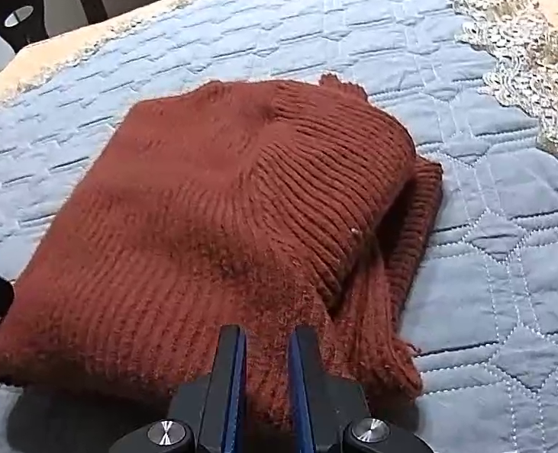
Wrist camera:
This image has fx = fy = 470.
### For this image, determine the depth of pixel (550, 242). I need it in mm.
The camera is 176 millimeters from pixel (550, 242).

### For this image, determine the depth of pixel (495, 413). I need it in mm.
The camera is 137 millimeters from pixel (495, 413).

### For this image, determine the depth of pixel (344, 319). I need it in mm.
The camera is 149 millimeters from pixel (344, 319).

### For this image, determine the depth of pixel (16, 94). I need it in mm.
The camera is 554 millimeters from pixel (16, 94).

